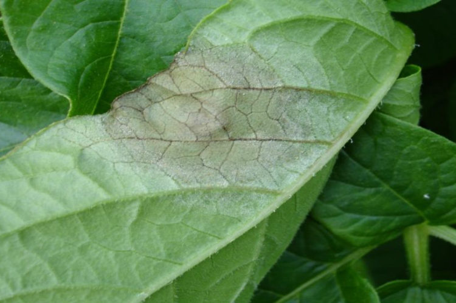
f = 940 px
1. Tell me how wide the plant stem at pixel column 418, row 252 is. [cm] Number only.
0.5
